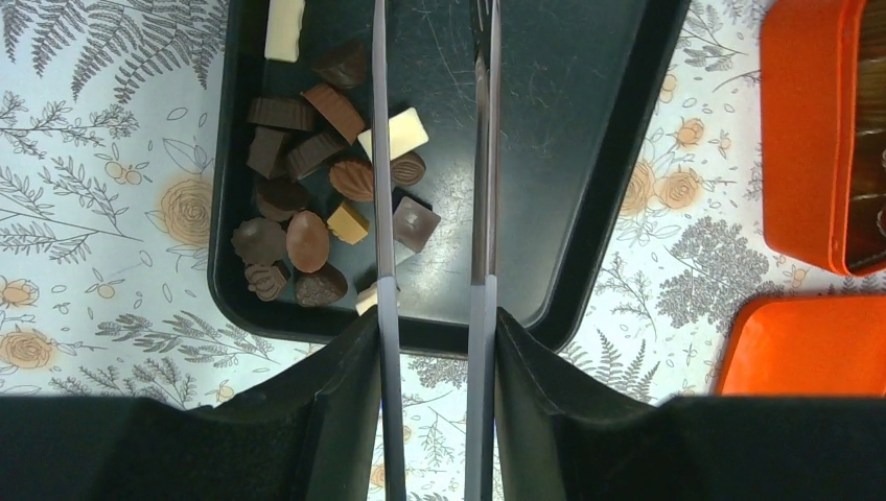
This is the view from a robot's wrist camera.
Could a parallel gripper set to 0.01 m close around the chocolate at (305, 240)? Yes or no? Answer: No.
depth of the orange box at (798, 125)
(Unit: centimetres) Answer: Around 28.4 cm.
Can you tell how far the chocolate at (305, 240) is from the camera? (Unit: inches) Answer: Around 10.5 in.
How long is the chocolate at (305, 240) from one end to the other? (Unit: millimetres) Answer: Around 37 mm.
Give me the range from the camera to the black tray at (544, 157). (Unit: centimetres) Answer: Around 29.2 cm.
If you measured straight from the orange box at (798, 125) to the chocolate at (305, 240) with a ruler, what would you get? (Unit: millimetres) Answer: Around 318 mm.
